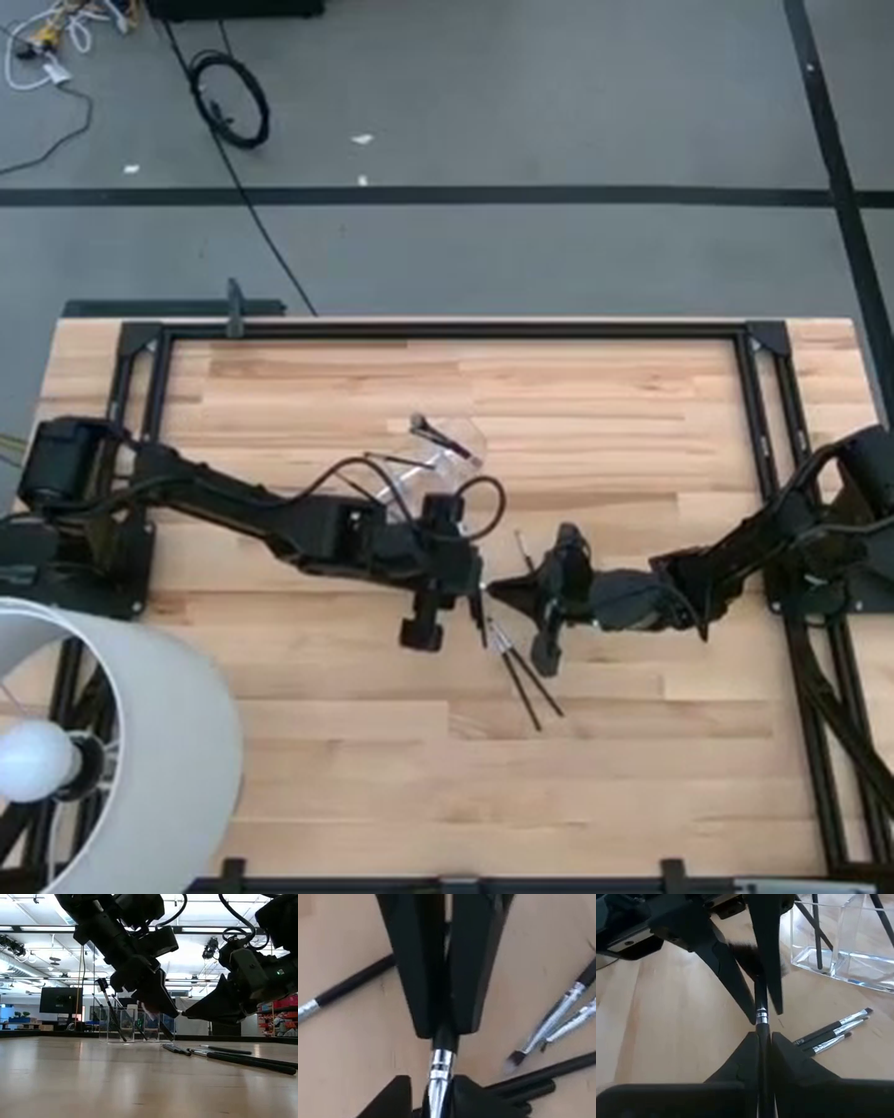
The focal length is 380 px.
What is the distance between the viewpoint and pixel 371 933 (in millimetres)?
203

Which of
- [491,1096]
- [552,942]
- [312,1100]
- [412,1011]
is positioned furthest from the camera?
[552,942]

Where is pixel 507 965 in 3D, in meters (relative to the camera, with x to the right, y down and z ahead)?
(0.028, -0.019, 0.187)

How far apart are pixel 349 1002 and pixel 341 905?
0.062 m

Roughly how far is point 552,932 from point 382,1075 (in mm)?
106

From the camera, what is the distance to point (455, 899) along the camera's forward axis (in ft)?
0.339

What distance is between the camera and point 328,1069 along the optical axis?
0.571 feet

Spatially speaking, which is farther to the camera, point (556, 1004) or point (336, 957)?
point (336, 957)

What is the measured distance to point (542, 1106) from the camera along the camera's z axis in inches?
6.27

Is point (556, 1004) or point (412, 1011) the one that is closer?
point (412, 1011)

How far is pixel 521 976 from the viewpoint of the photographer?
0.603ft

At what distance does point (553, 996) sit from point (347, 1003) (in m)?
0.099

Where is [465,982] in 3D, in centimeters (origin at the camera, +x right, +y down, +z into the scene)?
(0.5, -0.6, 10.6)

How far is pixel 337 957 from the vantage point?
199 mm

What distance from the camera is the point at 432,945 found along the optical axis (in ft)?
0.365

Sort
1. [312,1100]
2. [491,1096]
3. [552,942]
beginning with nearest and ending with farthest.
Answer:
[491,1096]
[312,1100]
[552,942]

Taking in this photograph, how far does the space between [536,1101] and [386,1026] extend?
0.247 feet

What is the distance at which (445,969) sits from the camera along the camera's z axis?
115mm

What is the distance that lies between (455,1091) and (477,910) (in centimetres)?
4.8

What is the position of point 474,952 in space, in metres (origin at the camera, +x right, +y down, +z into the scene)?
(0.007, -0.014, 0.105)

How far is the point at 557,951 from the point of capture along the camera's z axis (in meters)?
0.187

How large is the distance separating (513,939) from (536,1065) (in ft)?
0.208

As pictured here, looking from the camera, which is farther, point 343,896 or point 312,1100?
point 343,896
